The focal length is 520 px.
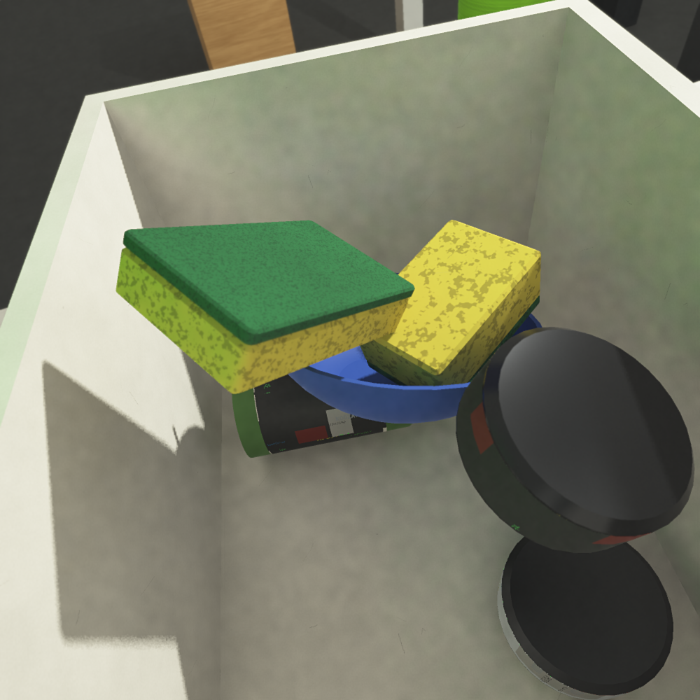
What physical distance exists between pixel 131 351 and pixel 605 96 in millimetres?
288

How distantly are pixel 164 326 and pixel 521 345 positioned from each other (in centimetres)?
13.4

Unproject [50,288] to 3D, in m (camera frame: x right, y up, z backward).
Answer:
(-0.119, 0.024, -0.208)

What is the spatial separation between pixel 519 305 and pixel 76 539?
8.81 inches

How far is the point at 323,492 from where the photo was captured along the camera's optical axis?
36.8 cm

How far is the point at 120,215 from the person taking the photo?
29.3 centimetres

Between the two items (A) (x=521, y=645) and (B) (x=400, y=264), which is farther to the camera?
(B) (x=400, y=264)

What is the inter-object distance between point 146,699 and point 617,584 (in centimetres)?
23.6

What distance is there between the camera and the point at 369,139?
345 mm

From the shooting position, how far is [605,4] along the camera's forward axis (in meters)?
2.16

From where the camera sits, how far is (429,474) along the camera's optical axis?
366 millimetres

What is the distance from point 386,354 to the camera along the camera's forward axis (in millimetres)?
261

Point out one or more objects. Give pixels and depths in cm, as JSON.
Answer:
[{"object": "sponge", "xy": [458, 307], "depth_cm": 25.3}]

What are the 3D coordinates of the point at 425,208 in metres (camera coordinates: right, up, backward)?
(0.057, 0.107, -0.395)

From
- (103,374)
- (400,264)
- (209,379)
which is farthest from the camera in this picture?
(400,264)

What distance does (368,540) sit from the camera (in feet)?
1.13

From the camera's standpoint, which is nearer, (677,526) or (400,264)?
(677,526)

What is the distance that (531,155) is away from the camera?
1.225 feet
